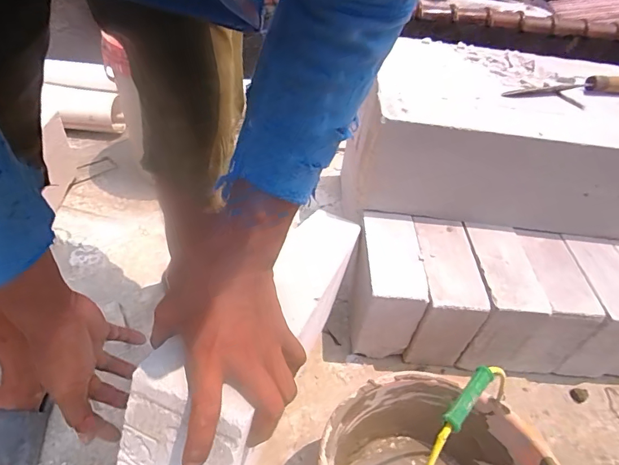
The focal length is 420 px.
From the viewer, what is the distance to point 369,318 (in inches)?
30.43

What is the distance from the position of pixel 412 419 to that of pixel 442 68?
2.296ft

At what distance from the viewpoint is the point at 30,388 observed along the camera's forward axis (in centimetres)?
62.2

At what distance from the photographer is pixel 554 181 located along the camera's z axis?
2.660ft

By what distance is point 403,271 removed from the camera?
29.75 inches

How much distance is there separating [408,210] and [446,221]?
0.081 m

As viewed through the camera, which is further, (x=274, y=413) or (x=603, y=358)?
(x=603, y=358)

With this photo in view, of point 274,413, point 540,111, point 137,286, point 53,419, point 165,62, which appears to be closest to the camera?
point 274,413

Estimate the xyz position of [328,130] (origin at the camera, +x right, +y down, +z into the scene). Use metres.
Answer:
(0.015, -0.080, 0.333)

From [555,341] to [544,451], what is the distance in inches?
11.56

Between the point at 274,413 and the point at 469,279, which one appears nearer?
the point at 274,413

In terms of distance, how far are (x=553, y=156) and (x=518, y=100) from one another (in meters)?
0.124

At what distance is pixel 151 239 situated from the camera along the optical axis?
100.8 centimetres

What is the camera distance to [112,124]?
4.151ft

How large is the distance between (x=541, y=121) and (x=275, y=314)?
2.137ft

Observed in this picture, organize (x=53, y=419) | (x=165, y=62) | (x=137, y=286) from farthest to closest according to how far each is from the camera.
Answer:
(x=137, y=286) → (x=53, y=419) → (x=165, y=62)

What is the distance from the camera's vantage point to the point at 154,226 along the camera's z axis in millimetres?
1037

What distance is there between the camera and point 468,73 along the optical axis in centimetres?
90.6

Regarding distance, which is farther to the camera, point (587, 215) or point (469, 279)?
point (587, 215)

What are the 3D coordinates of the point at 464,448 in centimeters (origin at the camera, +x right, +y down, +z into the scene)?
(22.9, 32.0, 63.6)

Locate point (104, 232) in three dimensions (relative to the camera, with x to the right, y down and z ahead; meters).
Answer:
(-0.503, 0.001, 1.013)

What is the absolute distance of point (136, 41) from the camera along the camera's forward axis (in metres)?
0.491

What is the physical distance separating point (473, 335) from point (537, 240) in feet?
0.838
